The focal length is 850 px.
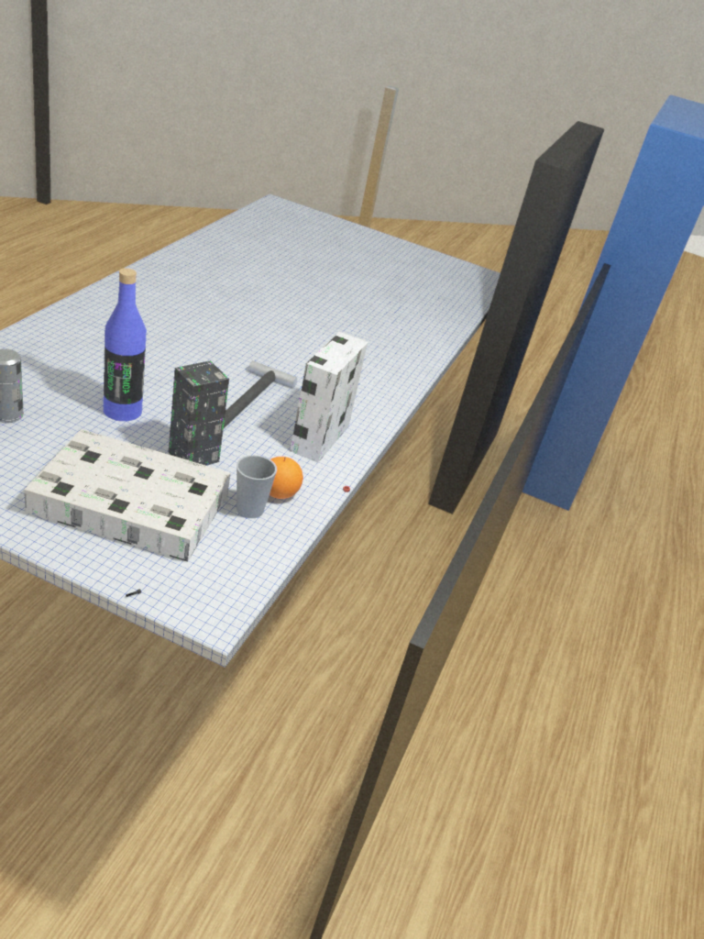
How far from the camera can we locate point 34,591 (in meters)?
2.108

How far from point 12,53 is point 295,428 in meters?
2.909

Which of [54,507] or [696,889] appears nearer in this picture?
[54,507]

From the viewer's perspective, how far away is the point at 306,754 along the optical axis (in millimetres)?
1884

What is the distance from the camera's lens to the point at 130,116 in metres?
3.941

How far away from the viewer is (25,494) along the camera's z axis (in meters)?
1.401

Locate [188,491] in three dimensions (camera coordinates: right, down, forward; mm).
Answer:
(-282, 37, 1469)

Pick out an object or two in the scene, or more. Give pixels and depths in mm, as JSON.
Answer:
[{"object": "hammer", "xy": [258, 388], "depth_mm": 1830}, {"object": "box", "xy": [327, 396], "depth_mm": 1605}]

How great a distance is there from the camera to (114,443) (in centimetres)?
153.6

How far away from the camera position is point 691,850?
73.77 inches

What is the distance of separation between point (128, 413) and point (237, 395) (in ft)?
0.838

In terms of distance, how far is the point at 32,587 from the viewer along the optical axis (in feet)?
6.944

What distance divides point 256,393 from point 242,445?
16.9 cm

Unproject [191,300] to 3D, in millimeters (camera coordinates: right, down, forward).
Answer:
(-405, -426, 2144)

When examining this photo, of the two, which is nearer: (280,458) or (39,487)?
(39,487)

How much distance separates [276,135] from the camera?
4.222 meters

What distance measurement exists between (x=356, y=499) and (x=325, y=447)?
3.135 ft
